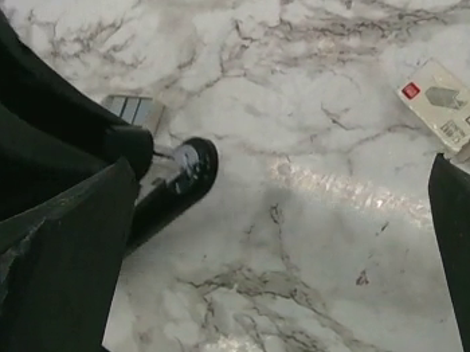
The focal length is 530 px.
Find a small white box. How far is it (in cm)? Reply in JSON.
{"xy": [457, 116], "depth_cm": 28.4}
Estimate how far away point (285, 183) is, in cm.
33.5
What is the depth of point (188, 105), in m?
0.398
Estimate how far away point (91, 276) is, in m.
0.118
